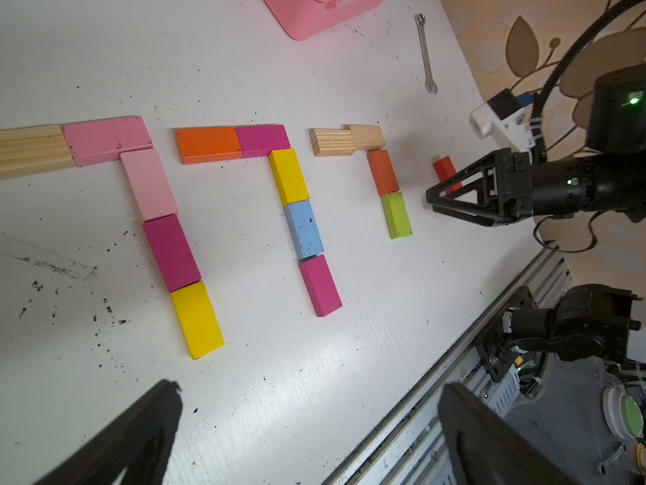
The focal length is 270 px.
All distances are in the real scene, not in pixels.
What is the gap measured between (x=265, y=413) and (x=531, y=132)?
42.0 cm

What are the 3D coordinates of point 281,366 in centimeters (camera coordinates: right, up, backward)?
(-4.3, -11.8, -27.3)

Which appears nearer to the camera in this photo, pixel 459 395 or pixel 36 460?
pixel 459 395

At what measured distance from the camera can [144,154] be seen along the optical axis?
0.776 feet

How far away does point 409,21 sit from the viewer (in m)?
0.534

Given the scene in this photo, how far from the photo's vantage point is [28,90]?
215mm

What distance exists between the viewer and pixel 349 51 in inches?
16.82

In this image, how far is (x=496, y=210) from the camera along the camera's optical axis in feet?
1.017

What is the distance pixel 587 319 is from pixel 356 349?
294mm

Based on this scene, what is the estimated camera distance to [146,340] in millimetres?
221

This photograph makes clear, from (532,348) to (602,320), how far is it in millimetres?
105

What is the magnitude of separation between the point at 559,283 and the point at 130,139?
2.601 feet

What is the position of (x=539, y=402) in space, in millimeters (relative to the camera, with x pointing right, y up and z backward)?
(360, -250, -468)

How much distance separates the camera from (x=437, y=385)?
36.9 cm

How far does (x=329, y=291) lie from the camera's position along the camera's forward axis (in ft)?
0.996

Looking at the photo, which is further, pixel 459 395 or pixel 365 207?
pixel 365 207

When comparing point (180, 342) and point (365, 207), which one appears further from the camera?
point (365, 207)

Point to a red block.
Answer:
(445,170)
